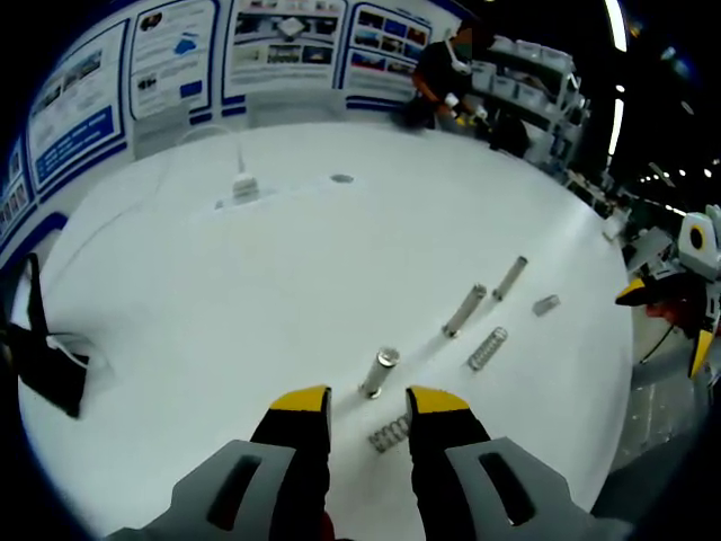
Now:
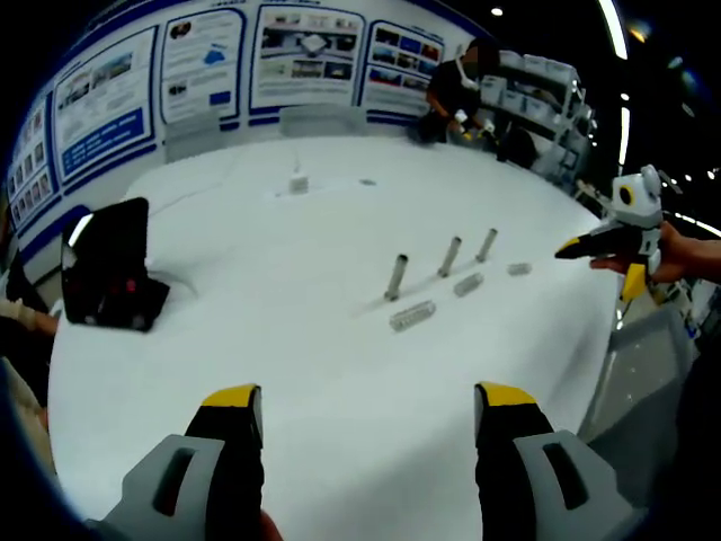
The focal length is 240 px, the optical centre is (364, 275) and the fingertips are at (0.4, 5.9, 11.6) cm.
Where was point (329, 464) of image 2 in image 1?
out of view
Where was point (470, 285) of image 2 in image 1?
[491, 348]
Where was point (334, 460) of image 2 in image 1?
out of view
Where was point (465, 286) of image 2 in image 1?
[485, 351]
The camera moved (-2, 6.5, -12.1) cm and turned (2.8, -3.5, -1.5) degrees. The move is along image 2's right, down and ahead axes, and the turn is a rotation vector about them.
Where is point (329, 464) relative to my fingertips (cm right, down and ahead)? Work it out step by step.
Same point in image 1: out of view, so can't triangulate
Depth: about 13.8 cm
Right of the camera: about -2.6 cm
Down from the camera: about 14.3 cm
Offset = (right, down, depth) - fingertips = (-2.6, 14.3, 13.8) - (0.4, 5.9, 11.6) = (-3.0, 8.4, 2.2) cm
Between the fingers? no
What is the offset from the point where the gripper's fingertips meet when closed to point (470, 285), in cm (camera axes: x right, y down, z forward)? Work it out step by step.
Same point in image 1: (491, 348)
Lens distortion: too large to triangulate
Depth: about 29.4 cm
Right of the camera: about 14.0 cm
Down from the camera: about 1.3 cm
Offset = (right, down, depth) - fingertips = (14.0, 1.3, 29.4) - (0.4, 5.9, 11.6) = (13.6, -4.6, 17.8) cm
Between the fingers? no
